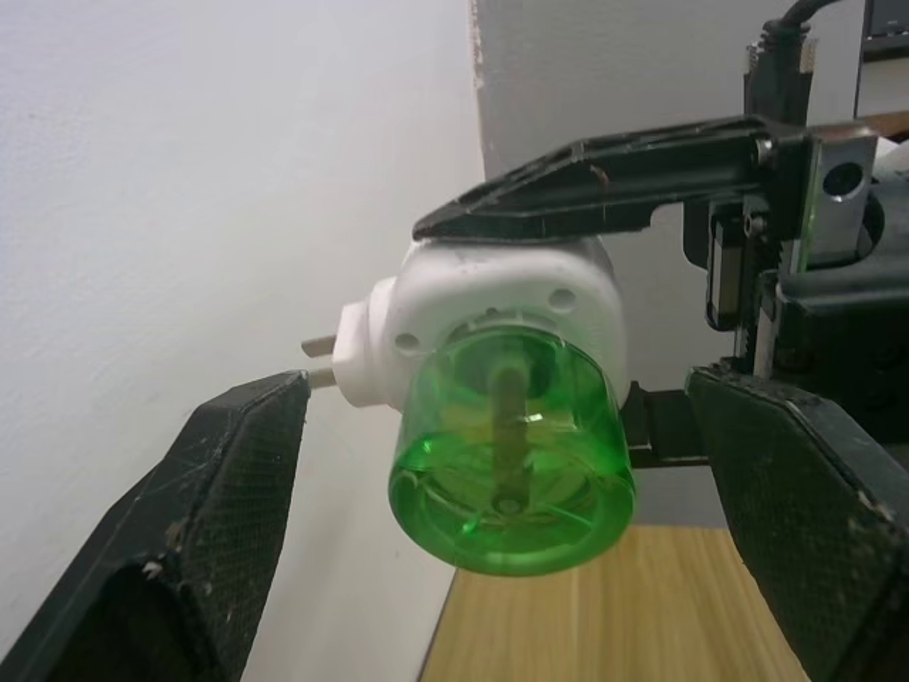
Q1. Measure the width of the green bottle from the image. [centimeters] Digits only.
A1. 3.9

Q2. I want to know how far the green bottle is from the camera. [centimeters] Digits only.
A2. 9.3

